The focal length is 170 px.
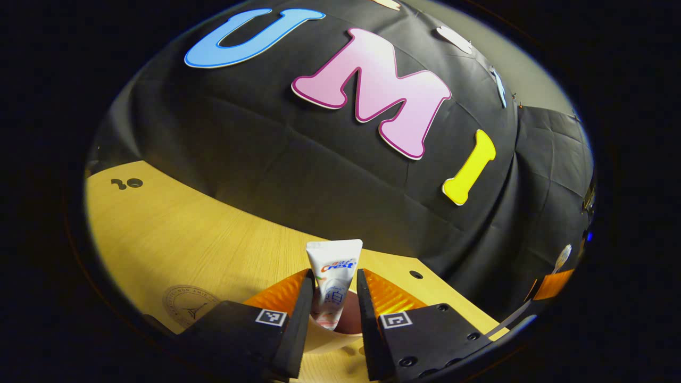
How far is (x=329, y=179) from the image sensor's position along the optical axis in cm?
37.9

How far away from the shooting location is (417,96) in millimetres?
318

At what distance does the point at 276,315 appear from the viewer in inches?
2.44

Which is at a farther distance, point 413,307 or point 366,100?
point 366,100

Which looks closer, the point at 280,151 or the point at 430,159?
the point at 280,151

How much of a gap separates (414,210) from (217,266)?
0.496 meters

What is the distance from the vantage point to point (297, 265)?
1.007 ft

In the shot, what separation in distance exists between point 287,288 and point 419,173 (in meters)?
0.421

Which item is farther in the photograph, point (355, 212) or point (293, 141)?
point (355, 212)

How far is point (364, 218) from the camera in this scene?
0.444 m

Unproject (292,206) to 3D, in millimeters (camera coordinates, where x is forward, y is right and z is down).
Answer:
(397, -116, 27)

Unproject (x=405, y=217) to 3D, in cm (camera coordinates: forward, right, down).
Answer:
(47.0, 19.1, 7.0)

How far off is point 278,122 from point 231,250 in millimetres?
293

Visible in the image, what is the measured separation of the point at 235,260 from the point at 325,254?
221 millimetres

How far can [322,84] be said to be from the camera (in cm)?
27.5

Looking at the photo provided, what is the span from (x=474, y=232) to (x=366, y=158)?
0.678 meters

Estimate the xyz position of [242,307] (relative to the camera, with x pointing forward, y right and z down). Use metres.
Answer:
(0.062, -0.053, 0.068)

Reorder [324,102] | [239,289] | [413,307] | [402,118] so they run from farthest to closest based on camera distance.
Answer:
[402,118], [324,102], [239,289], [413,307]

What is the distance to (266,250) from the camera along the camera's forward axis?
305 millimetres

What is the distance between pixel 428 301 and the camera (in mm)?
328

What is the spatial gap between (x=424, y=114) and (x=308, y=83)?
0.933ft

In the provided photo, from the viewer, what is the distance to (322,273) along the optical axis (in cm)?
11.2

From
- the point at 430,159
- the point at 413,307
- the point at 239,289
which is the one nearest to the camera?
the point at 413,307
